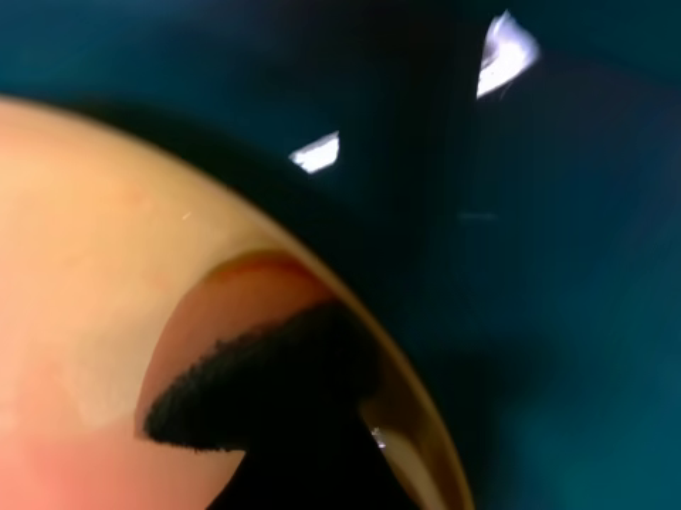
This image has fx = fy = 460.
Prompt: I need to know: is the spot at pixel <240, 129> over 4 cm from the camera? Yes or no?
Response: yes

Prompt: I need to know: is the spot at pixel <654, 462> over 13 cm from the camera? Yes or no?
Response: no

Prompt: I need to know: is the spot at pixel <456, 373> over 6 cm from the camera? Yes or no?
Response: yes

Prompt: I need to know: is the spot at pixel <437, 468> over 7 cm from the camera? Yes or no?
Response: yes

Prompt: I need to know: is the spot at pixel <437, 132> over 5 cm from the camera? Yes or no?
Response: yes

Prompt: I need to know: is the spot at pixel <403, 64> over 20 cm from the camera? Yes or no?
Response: no

